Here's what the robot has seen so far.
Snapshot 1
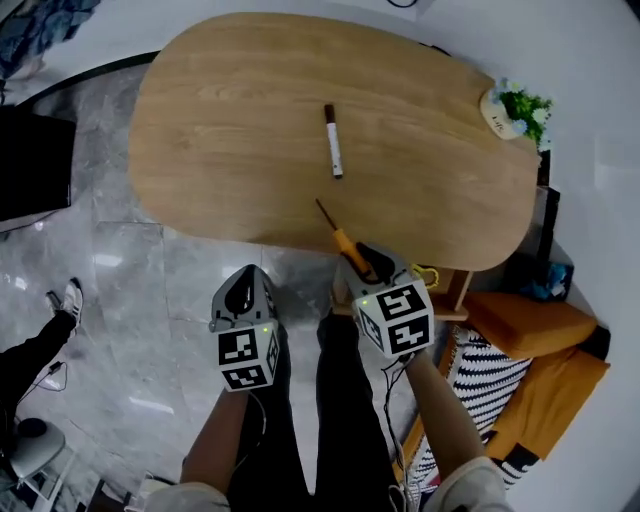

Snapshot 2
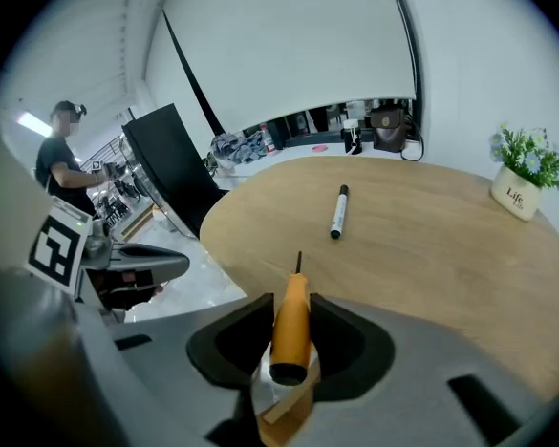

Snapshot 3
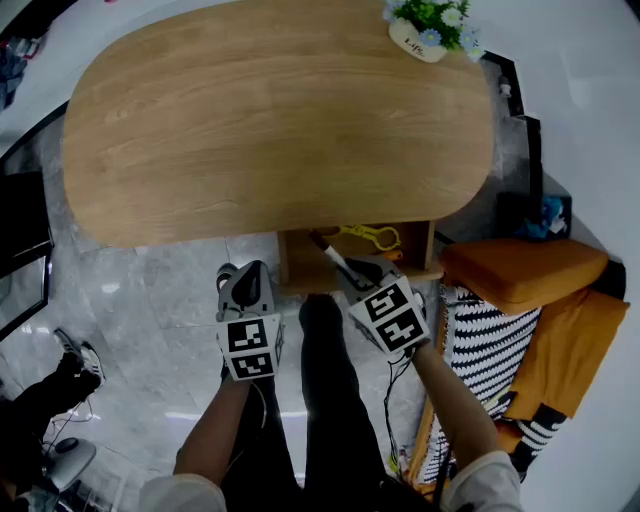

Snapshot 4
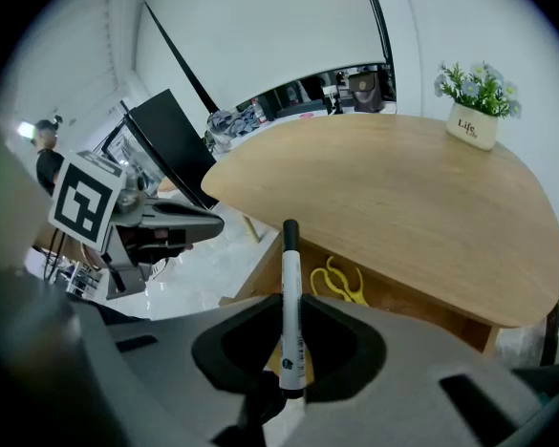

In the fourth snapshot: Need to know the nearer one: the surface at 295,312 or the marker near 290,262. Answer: surface at 295,312
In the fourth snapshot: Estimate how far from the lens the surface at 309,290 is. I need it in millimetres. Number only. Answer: 236
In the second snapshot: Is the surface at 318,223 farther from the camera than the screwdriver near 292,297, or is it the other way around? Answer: surface at 318,223
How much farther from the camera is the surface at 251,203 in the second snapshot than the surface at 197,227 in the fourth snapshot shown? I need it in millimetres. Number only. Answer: 234
